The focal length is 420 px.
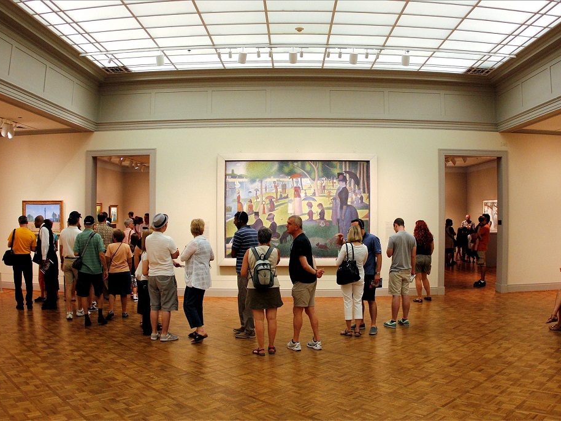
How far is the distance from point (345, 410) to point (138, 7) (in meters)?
6.71

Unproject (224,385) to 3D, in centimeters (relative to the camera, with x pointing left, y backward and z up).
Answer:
(60, -449, -185)

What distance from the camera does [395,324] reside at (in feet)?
22.3

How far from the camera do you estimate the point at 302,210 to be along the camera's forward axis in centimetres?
968

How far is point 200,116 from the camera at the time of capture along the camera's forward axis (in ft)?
32.8

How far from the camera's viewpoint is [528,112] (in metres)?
8.92

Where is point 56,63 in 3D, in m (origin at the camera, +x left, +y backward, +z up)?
(4.55, -8.74, 2.99)

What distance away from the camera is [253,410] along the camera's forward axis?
3883mm

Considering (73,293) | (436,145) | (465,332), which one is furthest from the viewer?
(436,145)

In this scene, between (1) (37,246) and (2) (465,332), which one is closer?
(2) (465,332)

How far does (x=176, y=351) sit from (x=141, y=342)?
72 centimetres

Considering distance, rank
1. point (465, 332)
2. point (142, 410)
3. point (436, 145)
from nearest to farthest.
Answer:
point (142, 410)
point (465, 332)
point (436, 145)

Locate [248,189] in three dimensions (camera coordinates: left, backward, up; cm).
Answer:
(75, -979, 49)

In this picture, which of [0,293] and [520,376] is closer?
[520,376]

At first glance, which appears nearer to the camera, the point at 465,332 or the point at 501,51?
the point at 465,332

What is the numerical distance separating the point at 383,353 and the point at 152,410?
2.97 metres

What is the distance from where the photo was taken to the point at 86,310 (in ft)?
23.0

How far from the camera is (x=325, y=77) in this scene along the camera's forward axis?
9703 mm

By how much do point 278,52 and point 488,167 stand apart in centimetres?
1097

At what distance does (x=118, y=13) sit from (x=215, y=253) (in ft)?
17.0

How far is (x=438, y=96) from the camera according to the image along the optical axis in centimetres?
1000

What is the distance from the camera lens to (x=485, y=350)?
5.55 m

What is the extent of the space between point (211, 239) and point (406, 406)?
6.63 metres
